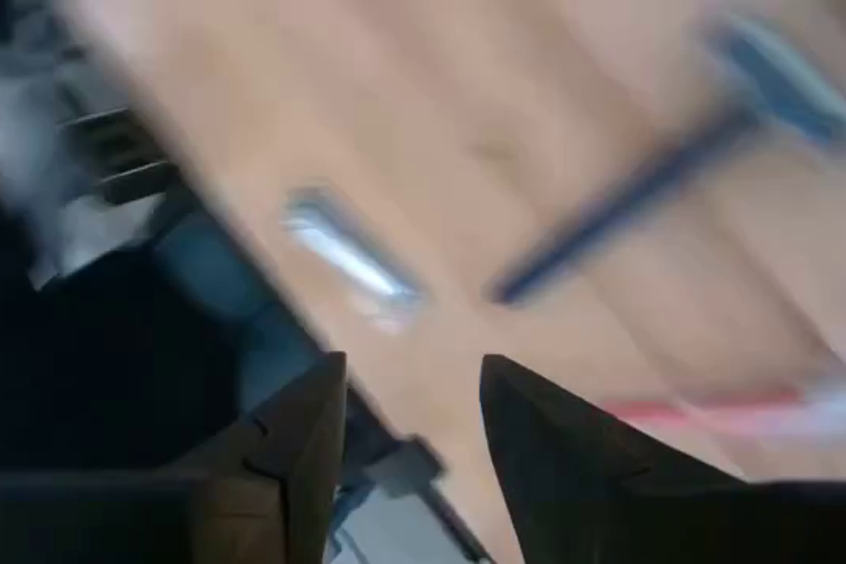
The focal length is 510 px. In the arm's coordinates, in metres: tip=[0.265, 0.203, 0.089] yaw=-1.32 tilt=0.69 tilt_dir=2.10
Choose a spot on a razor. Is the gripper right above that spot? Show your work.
Razor: at (614, 204)
Going straight down, the gripper lands at: (577, 232)
Offset right in the picture ≈ 0.009 m
Offset up in the picture ≈ 0.012 m
Picture right, in the arm's axes = (cos(yaw), sin(yaw)) = (cos(-1.32), sin(-1.32)) = (0.248, -0.969)
Picture up, in the arm's axes = (-sin(yaw), cos(yaw)) = (0.969, 0.248)
Move = offset right · picture right + offset up · picture up = 0.009 · (0.248, -0.969) + 0.012 · (0.969, 0.248) = (0.014, -0.006) m
New position = tip + move = (0.265, 0.203) + (0.014, -0.006) = (0.279, 0.197) m
Distance to move = √(0.014² + (-0.006)²) = 0.015 m
Lined up (within 0.02 m)? 0.015 < 0.02, so yes
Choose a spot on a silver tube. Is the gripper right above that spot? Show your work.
Silver tube: at (347, 268)
Going straight down, the gripper lands at: (577, 232)
Offset right in the picture ≈ -0.101 m
Offset up in the picture ≈ -0.046 m
Picture right, in the arm's axes = (cos(yaw), sin(yaw)) = (cos(-1.32), sin(-1.32)) = (0.248, -0.969)
Picture up, in the arm's axes = (-sin(yaw), cos(yaw)) = (0.969, 0.248)
Move = offset right · picture right + offset up · picture up = -0.101 · (0.248, -0.969) + (-0.046) · (0.969, 0.248) = (-0.070, 0.086) m
New position = tip + move = (0.265, 0.203) + (-0.070, 0.086) = (0.195, 0.289) m
Distance to move = √((-0.070)² + 0.086²) = 0.111 m
Lined up (within 0.02 m)? 0.111 ≥ 0.02, so no
